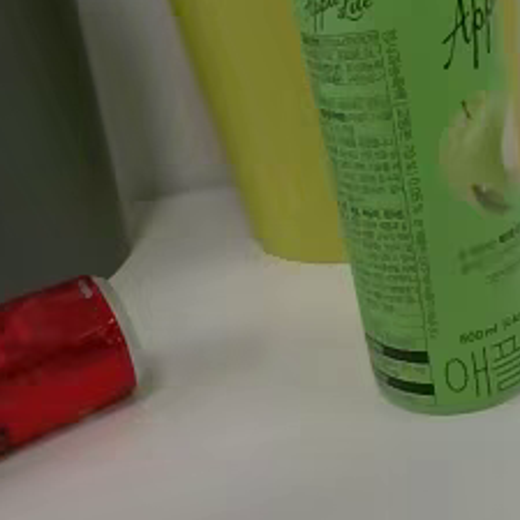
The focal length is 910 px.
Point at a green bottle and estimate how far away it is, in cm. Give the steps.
Location: (400, 26)
Endpoints: (315, 99), (504, 68)
Apparent size = sqrt((504 - 315)**2 + (99 - 68)**2) = 192 px
Actual size ~ 6.0 cm
Distance from the camera = focal length * actual size / apparent size = 910 * 6.0 / 192 = 28.4 cm
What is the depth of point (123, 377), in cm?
36.3
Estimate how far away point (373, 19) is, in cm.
26.0
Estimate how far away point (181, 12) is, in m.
0.444
